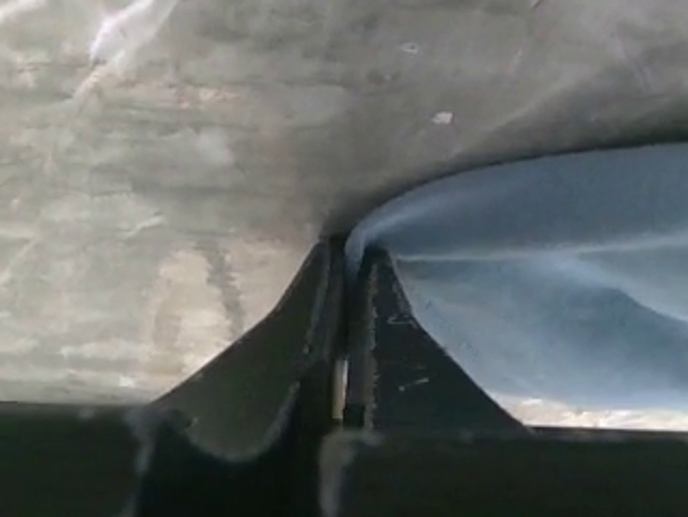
Input: Depth comparison between point <442, 127> and point <290, 256>: which is farther? Answer in a sentence.
Output: Point <290, 256> is farther.
Input: Camera-to-point <434, 320> range (m)? No need to be exact. Answer in a sentence.
Output: It's roughly 0.16 m from the lens.
Input: What is the distance between the camera and point <328, 112> (m)? No need to be exact. Tell me briefly.
Output: 0.12 m.
Input: Which is more close to camera, point <399, 224> or point <412, 63>? Tell me briefly.
Output: Point <412, 63>, by the look of it.
Input: Is distance camera to point <103, 119> smaller than 0.3 m? (yes/no)
Output: Yes
